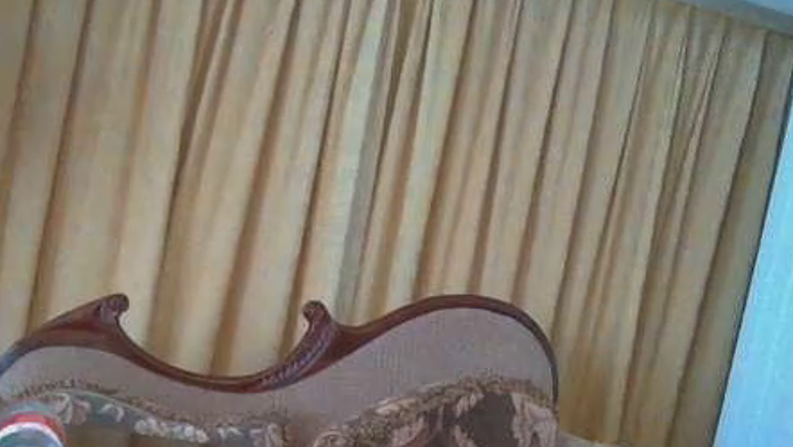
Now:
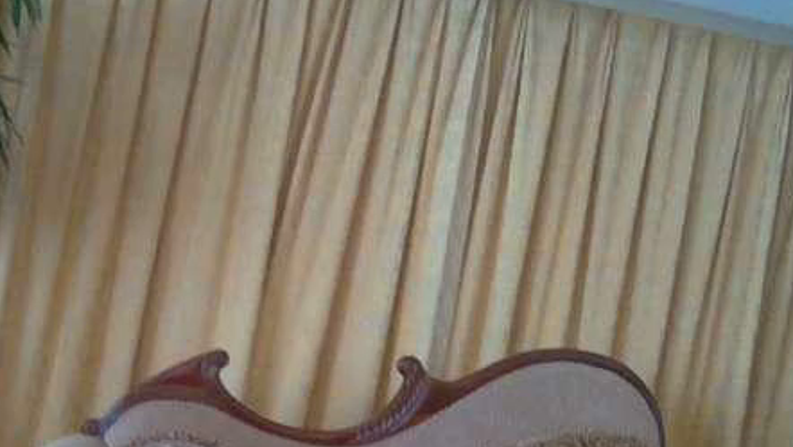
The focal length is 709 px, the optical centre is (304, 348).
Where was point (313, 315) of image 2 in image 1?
[218, 259]
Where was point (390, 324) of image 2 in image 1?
[296, 268]
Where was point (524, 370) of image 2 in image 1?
[428, 316]
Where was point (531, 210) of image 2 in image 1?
[438, 157]
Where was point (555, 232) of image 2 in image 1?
[461, 179]
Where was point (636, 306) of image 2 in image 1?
[535, 254]
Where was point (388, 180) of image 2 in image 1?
[296, 121]
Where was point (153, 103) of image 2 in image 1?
[44, 27]
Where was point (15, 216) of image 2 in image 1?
out of view
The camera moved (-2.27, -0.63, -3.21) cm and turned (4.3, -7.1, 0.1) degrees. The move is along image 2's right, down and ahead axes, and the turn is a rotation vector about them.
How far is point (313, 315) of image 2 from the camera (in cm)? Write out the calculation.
Match in image 1: (218, 259)
Lens distortion: small
Corrected for the turn = (218, 259) rotated by (-4.3, 7.1, -0.1) degrees = (306, 313)
Disparity in x = 306 - 313 = -7 px, too small to triangulate
Depth by eye ≈ 255.9 cm
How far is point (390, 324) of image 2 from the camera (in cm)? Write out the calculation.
Match in image 1: (296, 268)
Lens distortion: small
Corrected for the turn = (296, 268) rotated by (-4.3, 7.1, -0.1) degrees = (384, 321)
Disparity in x = 384 - 390 = -6 px, too small to triangulate
Depth by eye ≈ 257.8 cm
